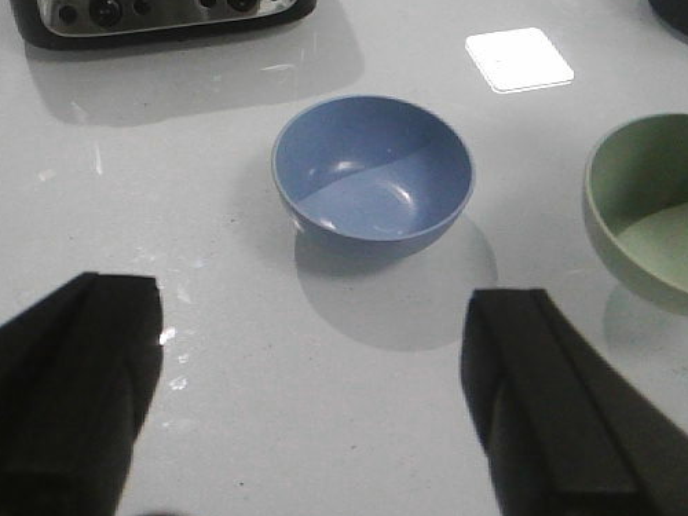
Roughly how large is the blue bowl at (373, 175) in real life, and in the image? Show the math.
Actual size ≈ 13.1 cm
Opposite edges: (274, 176), (472, 176)
Size in pixels = 472 − 274 = 198 px
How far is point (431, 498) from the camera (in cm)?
35.6
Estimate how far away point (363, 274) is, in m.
0.453
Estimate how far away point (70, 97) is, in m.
0.568
